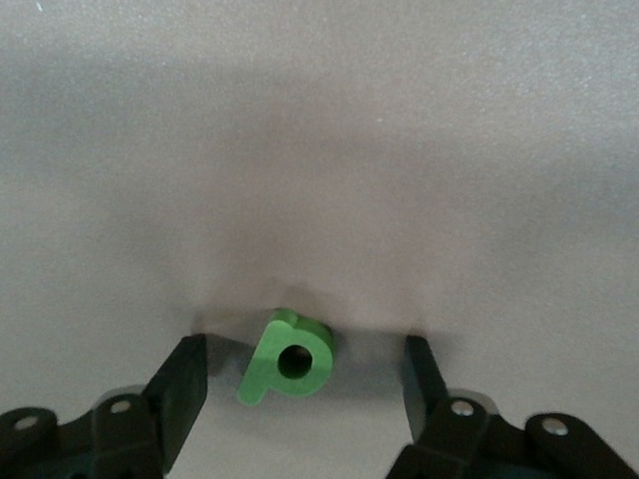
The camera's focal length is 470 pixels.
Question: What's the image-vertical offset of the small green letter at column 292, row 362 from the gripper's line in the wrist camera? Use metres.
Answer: Up: 0.011 m

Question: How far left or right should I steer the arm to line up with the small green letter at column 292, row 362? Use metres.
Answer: Left: 0.002 m

